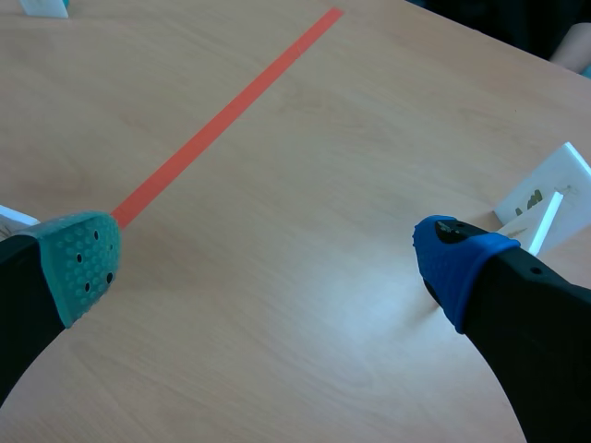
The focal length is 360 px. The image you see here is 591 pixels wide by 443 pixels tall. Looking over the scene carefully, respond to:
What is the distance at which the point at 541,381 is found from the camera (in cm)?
6.9

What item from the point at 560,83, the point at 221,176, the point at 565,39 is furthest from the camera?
the point at 565,39

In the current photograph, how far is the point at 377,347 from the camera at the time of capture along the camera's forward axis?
29.8cm

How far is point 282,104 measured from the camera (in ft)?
1.377

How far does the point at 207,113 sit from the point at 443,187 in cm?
27.1

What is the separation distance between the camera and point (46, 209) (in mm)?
320

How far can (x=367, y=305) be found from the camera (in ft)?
1.032

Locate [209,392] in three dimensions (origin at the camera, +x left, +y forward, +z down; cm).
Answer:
(6.9, 26.6, 12.9)

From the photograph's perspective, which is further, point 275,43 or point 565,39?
point 565,39

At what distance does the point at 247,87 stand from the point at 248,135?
7.4cm

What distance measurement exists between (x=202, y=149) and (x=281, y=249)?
5.45 inches

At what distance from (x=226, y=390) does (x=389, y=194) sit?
0.239 m

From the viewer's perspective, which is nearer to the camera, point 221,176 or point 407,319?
point 407,319

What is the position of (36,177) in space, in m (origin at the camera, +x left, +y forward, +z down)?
(0.249, 0.335, -0.039)

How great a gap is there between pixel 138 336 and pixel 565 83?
0.622 meters

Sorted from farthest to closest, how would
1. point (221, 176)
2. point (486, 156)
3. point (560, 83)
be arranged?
point (560, 83), point (486, 156), point (221, 176)

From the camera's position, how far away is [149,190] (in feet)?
1.126

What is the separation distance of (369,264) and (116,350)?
220 millimetres

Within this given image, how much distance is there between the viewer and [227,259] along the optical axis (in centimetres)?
32.0

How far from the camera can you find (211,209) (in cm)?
34.1

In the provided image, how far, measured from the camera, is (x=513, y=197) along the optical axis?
356mm

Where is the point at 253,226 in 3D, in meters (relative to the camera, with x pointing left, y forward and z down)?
(0.045, 0.338, 0.007)

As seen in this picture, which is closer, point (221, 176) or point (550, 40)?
point (221, 176)
